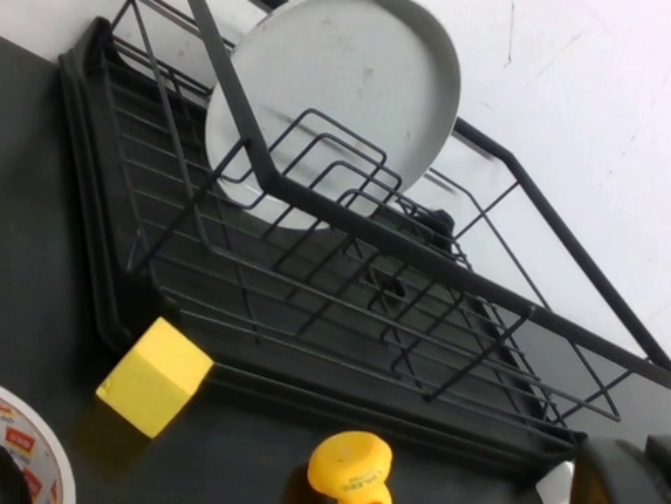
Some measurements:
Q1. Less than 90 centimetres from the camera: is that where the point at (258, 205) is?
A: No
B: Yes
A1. B

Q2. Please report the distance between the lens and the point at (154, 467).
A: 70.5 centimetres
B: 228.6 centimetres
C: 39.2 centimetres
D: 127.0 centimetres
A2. C

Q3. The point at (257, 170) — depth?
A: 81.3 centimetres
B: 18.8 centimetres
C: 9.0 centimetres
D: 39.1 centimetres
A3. D

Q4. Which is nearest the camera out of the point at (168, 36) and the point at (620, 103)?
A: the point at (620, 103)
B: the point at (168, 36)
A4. B

